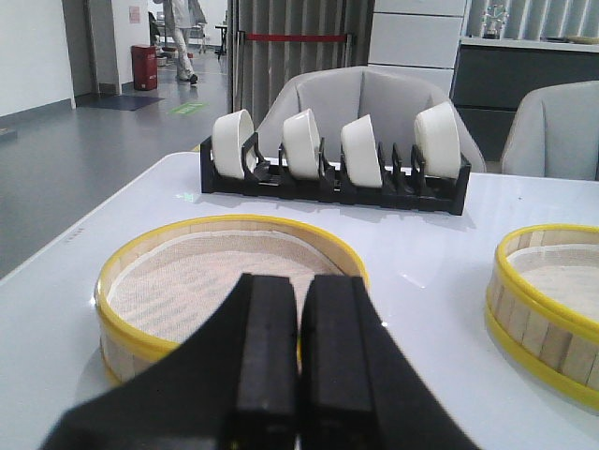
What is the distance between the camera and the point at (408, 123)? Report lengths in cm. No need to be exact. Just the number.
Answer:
101
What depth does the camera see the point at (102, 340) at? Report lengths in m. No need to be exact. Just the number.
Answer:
0.34
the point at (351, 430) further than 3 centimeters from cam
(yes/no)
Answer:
Yes
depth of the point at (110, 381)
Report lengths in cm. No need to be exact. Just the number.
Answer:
35
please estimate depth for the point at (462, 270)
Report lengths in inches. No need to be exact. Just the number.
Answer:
21
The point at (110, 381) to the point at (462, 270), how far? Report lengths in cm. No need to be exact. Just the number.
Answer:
39
